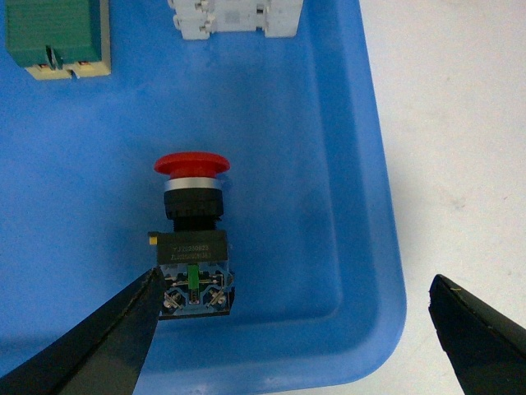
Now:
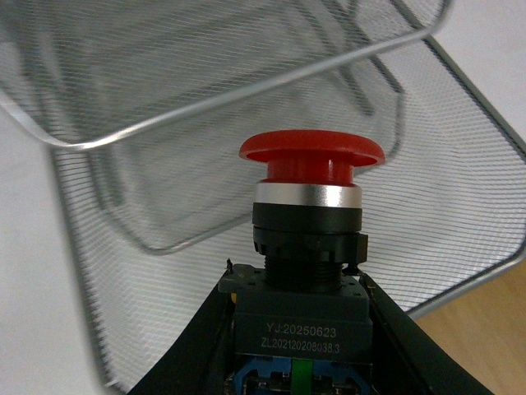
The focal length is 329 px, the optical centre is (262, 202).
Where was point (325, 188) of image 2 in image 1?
moved
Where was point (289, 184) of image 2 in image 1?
moved
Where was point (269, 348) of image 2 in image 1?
moved
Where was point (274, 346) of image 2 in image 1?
moved
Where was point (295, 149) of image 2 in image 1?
moved
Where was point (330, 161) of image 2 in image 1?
moved
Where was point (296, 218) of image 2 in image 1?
moved
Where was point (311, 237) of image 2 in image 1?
moved
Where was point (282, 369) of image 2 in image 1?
moved
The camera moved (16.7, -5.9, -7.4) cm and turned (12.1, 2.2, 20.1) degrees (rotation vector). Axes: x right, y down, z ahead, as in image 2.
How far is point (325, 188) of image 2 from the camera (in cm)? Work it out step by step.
In image 1: it moved, so can't triangulate
Estimated depth ≈ 7.7 cm
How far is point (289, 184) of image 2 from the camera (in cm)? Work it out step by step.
In image 1: it moved, so can't triangulate
Estimated depth ≈ 7.9 cm
